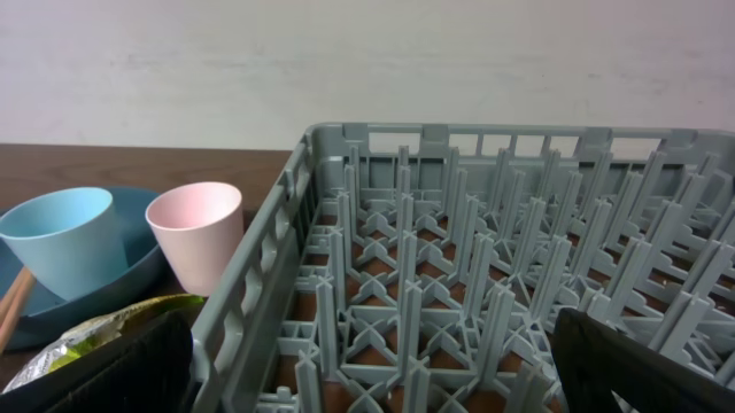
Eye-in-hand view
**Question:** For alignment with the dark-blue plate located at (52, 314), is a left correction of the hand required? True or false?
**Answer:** true

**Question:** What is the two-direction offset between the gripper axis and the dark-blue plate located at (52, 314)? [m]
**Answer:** left: 0.22 metres, down: 0.11 metres

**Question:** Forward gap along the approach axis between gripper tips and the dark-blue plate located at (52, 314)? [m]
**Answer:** 0.13 metres

